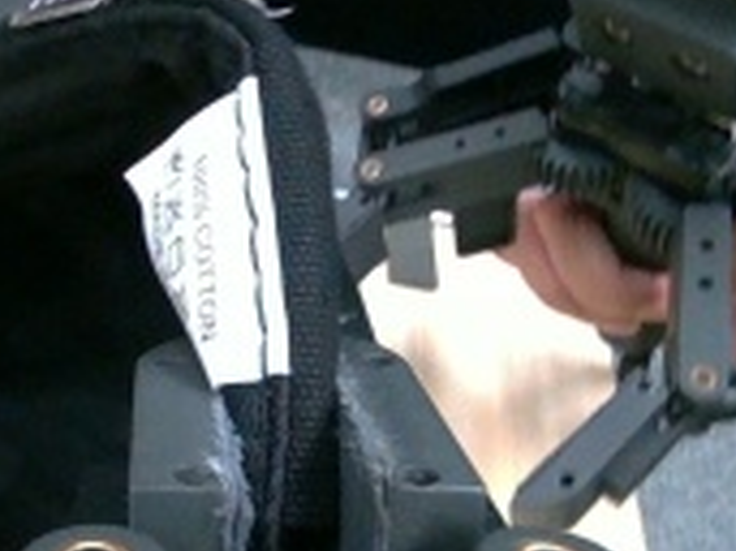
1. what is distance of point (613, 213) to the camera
0.249 m
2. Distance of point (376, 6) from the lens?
1.394 m
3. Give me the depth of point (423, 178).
0.253 m
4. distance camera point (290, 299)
0.096 m
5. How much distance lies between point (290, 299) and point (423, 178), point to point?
0.161 m
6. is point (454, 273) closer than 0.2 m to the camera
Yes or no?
no
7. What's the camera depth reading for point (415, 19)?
1.406 m
